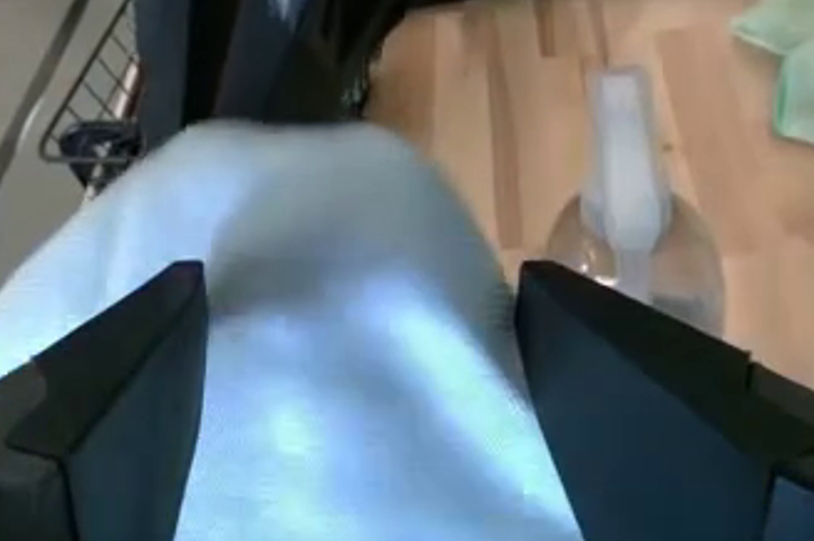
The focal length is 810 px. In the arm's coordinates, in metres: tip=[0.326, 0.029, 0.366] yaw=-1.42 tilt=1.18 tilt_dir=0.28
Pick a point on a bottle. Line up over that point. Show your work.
Bottle: pixel (629, 234)
Going straight down, the gripper lands at: (367, 297)
Offset right in the picture: about 0.058 m
Offset up in the picture: about 0.097 m
Picture right, in the arm's axes = (cos(yaw), sin(yaw)) = (cos(-1.42), sin(-1.42)) = (0.150, -0.989)
Picture up, in the arm's axes = (-sin(yaw), cos(yaw)) = (0.989, 0.150)
Move = offset right * picture right + offset up * picture up = 0.058 * (0.150, -0.989) + 0.097 * (0.989, 0.150) = (0.105, -0.043) m
New position = tip + move = (0.326, 0.029) + (0.105, -0.043) = (0.431, -0.014) m
Length of the move = sqrt(0.105^2 + (-0.043)^2) = 0.113 m
Lined up before moving (within 0.02 m)? 0.113 >= 0.02, so no
